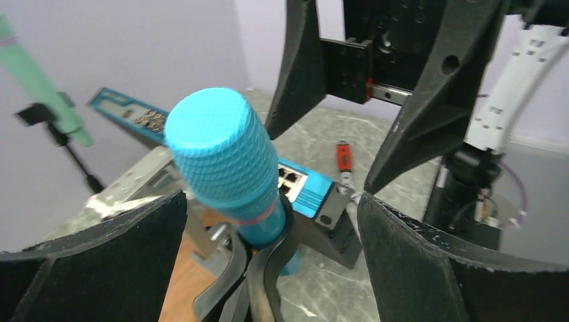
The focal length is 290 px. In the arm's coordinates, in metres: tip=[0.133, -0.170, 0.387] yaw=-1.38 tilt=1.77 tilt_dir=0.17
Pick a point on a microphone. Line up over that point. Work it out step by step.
Microphone: at (225, 161)
Where the gripper would land: (271, 196)
Gap right in the picture ≈ -0.012 m
Gap up in the picture ≈ -0.017 m (measured parallel to the ground, though from here the point appears above the landing spot)
Picture right, in the arm's axes = (cos(yaw), sin(yaw)) = (cos(-1.38), sin(-1.38)) = (0.190, -0.982)
Picture up, in the arm's axes = (-sin(yaw), cos(yaw)) = (0.982, 0.190)
Move = gap right × picture right + gap up × picture up = -0.012 × (0.190, -0.982) + (-0.017) × (0.982, 0.190) = (-0.019, 0.009) m
New position = tip + move = (0.133, -0.170) + (-0.019, 0.009) = (0.114, -0.161) m
Distance to move = √((-0.019)² + 0.009²) = 0.021 m
Lined up to begin with (within 0.02 m)? 0.021 ≥ 0.02, so no
